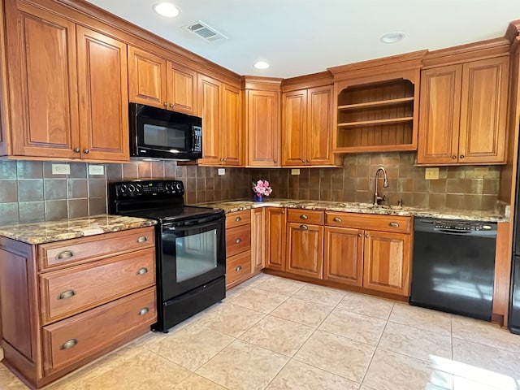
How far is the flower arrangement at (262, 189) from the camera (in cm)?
360.4
